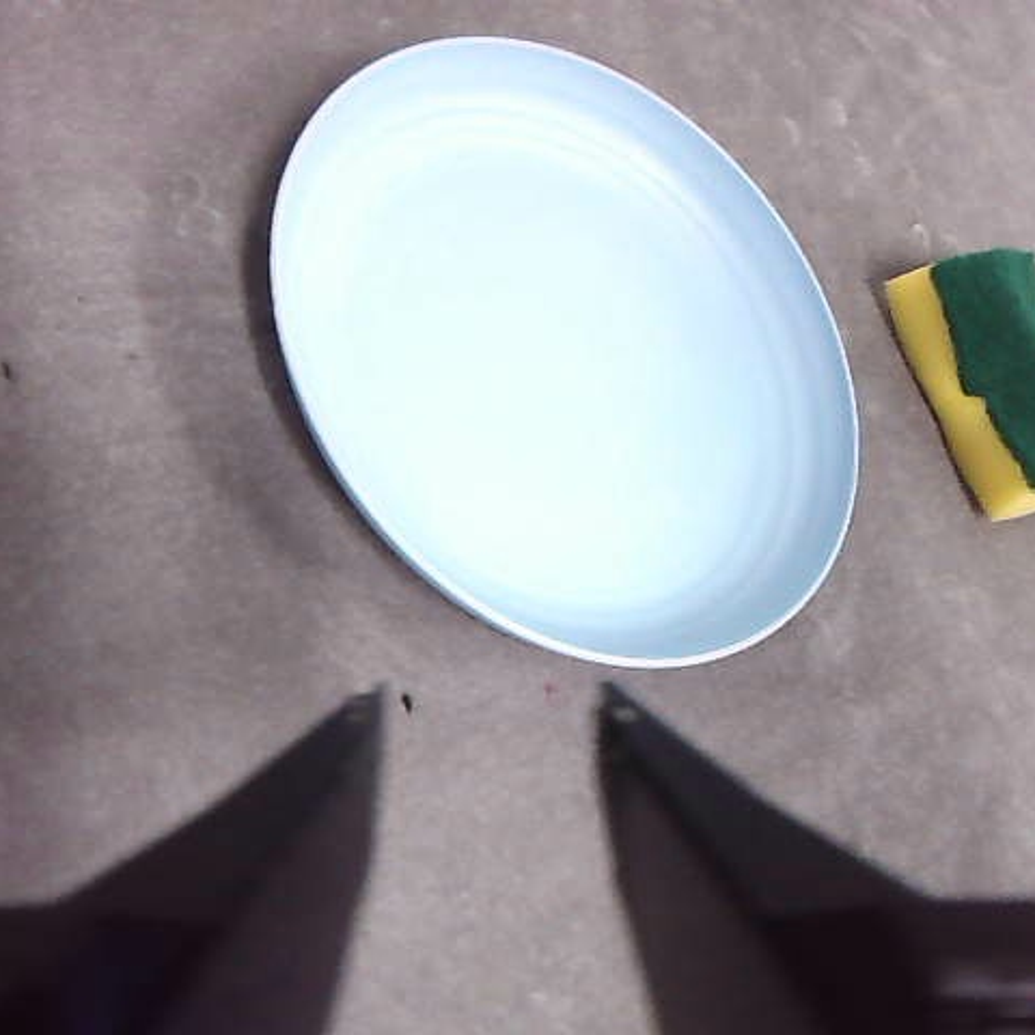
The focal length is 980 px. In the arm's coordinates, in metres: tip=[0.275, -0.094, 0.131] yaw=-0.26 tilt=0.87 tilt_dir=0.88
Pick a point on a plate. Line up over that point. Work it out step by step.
Plate: at (563, 350)
Where the gripper would land: (260, 845)
Error right in the picture: about 0.080 m
Error up in the picture: about 0.150 m
Picture right, in the arm's axes = (cos(yaw), sin(yaw)) = (cos(-0.26), sin(-0.26)) = (0.966, -0.257)
Picture up, in the arm's axes = (-sin(yaw), cos(yaw)) = (0.257, 0.966)
Move = error right * picture right + error up * picture up = 0.080 * (0.966, -0.257) + 0.150 * (0.257, 0.966) = (0.116, 0.124) m
New position = tip + move = (0.275, -0.094) + (0.116, 0.124) = (0.391, 0.030) m
Length of the move = sqrt(0.116^2 + 0.124^2) = 0.170 m
Already lined up (within 0.02 m)? 0.170 >= 0.02, so no
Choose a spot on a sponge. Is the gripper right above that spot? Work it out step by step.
Sponge: at (1031, 447)
Where the gripper would land: (260, 845)
Error right in the picture: about 0.283 m
Error up in the picture: about 0.155 m
Picture right, in the arm's axes = (cos(yaw), sin(yaw)) = (cos(-0.26), sin(-0.26)) = (0.966, -0.257)
Picture up, in the arm's axes = (-sin(yaw), cos(yaw)) = (0.257, 0.966)
Move = error right * picture right + error up * picture up = 0.283 * (0.966, -0.257) + 0.155 * (0.257, 0.966) = (0.313, 0.077) m
New position = tip + move = (0.275, -0.094) + (0.313, 0.077) = (0.588, -0.017) m
Length of the move = sqrt(0.313^2 + 0.077^2) = 0.322 m
Lined up (within 0.02 m)? 0.322 >= 0.02, so no
